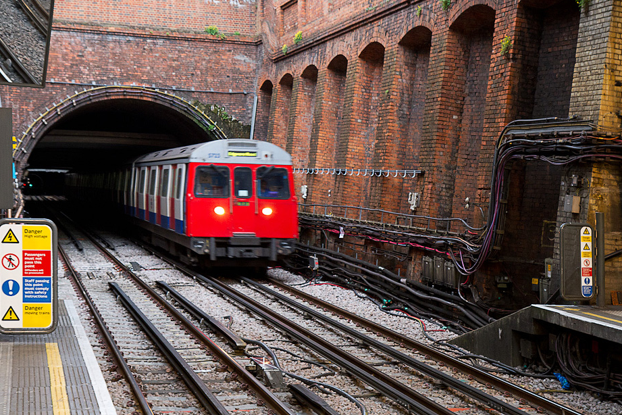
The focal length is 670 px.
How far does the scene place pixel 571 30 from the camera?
11.8 m

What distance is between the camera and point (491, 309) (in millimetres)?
10437

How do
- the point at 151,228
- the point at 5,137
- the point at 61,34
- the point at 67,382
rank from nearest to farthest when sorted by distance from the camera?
the point at 67,382, the point at 5,137, the point at 151,228, the point at 61,34

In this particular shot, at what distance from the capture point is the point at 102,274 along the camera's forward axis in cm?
1568

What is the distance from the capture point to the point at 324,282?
1500cm

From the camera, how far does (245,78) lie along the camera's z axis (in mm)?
25429

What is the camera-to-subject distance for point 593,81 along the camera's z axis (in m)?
9.67

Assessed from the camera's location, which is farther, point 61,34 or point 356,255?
point 61,34

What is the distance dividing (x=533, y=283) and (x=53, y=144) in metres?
26.5

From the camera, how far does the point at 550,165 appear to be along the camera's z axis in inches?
461

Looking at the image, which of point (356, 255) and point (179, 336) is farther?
point (356, 255)

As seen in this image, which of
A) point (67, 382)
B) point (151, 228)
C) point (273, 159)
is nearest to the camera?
point (67, 382)

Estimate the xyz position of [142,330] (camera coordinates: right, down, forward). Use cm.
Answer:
(-254, 186, 1009)

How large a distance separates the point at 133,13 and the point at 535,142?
1852 cm

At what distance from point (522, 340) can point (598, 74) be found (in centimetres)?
408

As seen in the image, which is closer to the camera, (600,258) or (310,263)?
(600,258)

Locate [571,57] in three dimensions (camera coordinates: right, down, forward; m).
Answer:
(4.66, -2.68, 11.82)

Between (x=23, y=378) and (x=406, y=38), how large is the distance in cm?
1260

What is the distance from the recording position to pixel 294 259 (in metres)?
17.8

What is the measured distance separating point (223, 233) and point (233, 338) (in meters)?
5.82

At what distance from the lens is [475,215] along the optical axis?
500 inches

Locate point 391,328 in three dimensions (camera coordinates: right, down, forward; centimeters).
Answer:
(129, 194, 1065)

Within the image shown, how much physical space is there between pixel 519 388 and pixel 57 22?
2145 cm
